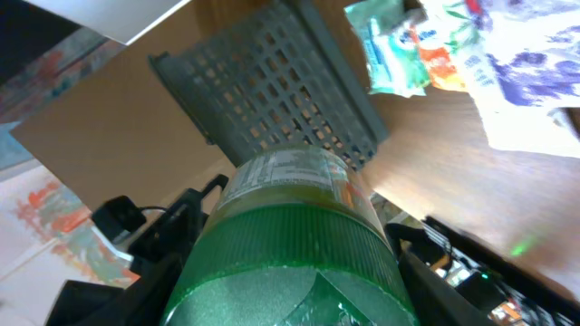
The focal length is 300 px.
[request] what depth is the point at (24, 230) at
Reply in plain English.
[reply] The distance from the camera to the point at (24, 230) is 212.3 centimetres.
[request] Find the depth of the point at (201, 102). Reply in plain English.
[reply] The camera sees the point at (201, 102) at a depth of 46.9 centimetres.
[request] Which is farther away in this picture, the point at (377, 158) or the point at (274, 44)? Reply in plain English.
[reply] In this photo, of the point at (377, 158) and the point at (274, 44), the more distant one is the point at (377, 158).
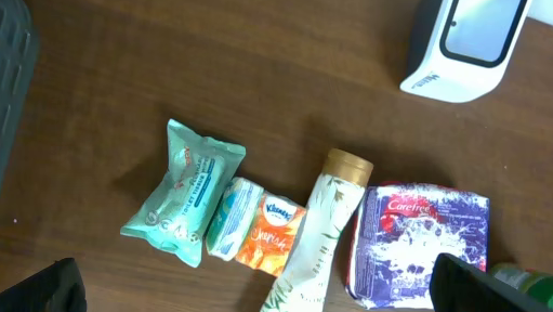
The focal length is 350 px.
[request] what depth is the point at (169, 152) at
Reply in plain English.
[reply] The distance from the camera to the point at (169, 152) is 33.5 centimetres.
[request] Find the depth of the point at (145, 89). Reply in plain English.
[reply] The camera sees the point at (145, 89) at a depth of 36.1 centimetres.
[request] Which is farther away in this picture, the point at (447, 100) or the point at (443, 246)? Reply in plain English.
[reply] In this photo, of the point at (447, 100) and the point at (443, 246), the more distant one is the point at (447, 100).
